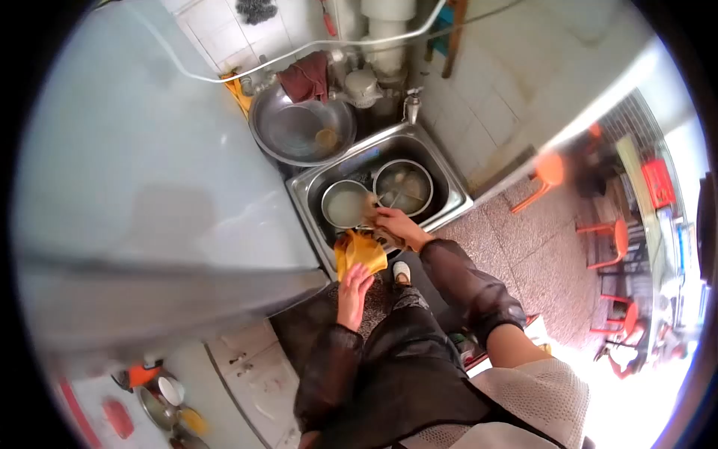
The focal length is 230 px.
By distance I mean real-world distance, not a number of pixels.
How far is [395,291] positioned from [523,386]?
3.647 feet

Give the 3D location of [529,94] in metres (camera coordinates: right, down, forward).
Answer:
(0.293, -0.244, 0.278)

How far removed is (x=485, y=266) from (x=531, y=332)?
0.581 meters

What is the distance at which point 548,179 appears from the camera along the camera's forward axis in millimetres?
954

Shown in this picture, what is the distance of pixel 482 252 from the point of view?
1324mm

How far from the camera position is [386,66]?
0.493 m

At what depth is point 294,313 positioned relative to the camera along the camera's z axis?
4.136 ft

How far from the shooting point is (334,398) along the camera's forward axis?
13.30 inches

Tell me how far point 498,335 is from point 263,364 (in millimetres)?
1039

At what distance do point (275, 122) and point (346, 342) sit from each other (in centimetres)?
70.6

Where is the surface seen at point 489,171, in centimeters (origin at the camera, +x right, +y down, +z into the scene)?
(32.0, -15.1, 51.9)

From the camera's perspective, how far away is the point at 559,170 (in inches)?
35.66

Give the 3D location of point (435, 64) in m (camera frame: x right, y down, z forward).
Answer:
(0.184, -0.439, 0.472)

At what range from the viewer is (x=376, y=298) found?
132.2 centimetres

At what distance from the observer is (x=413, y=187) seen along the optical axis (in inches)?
31.29

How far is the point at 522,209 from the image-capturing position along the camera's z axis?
4.430 ft
